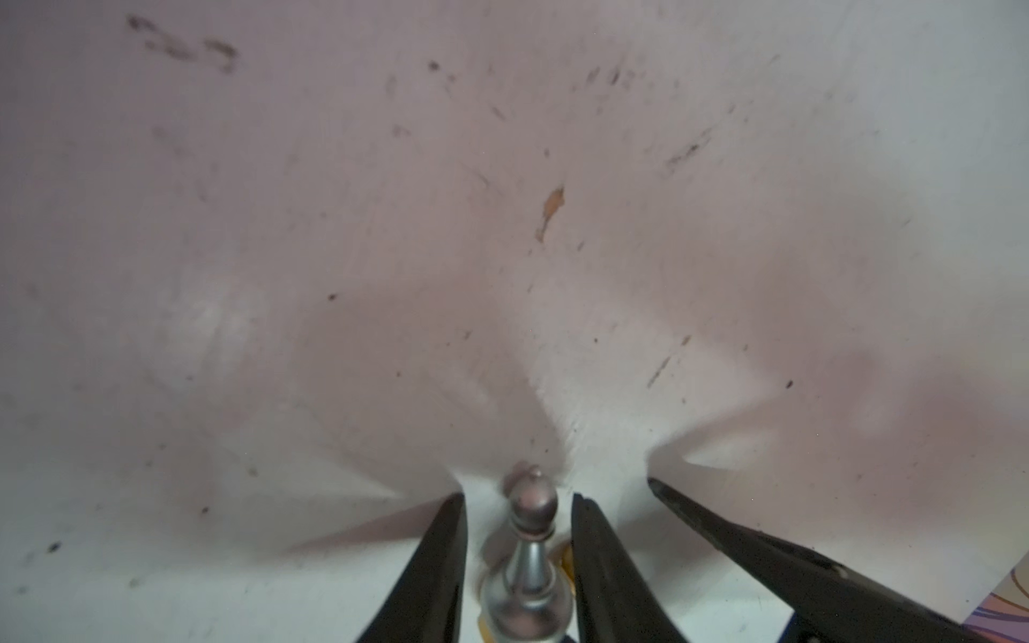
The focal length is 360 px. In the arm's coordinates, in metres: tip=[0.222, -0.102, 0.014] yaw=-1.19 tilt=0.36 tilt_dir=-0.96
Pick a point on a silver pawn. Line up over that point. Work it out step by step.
Silver pawn: pixel (527, 592)
Where the gripper would land: (513, 511)
Gap right in the image ≈ 0.002 m
Gap up in the image ≈ -0.025 m
Image right, in the arm's axes = (cos(yaw), sin(yaw)) = (cos(-1.19), sin(-1.19)) = (0.372, -0.928)
Image up, in the arm's axes = (-sin(yaw), cos(yaw)) = (0.928, 0.372)
Move = gap right × image right + gap up × image up = 0.002 × (0.372, -0.928) + (-0.025) × (0.928, 0.372) = (-0.022, -0.011) m
New position = tip + move = (0.222, -0.102) + (-0.022, -0.011) = (0.200, -0.113) m
Distance to move = √((-0.022)² + (-0.011)²) = 0.025 m
Lined up to begin with (within 0.02 m)? 0.025 ≥ 0.02, so no
